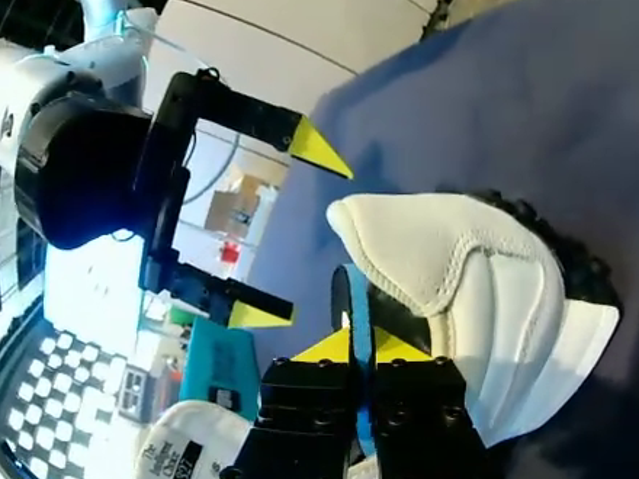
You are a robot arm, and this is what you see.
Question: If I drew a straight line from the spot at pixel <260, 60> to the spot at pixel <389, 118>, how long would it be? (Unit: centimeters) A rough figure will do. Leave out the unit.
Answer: 183

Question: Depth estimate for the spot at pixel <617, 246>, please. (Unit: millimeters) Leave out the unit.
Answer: 92

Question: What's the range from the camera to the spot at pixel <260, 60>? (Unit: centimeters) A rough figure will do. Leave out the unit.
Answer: 179

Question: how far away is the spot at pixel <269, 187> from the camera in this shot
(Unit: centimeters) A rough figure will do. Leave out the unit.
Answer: 176

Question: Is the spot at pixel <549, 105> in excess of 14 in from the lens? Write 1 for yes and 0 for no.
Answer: 0

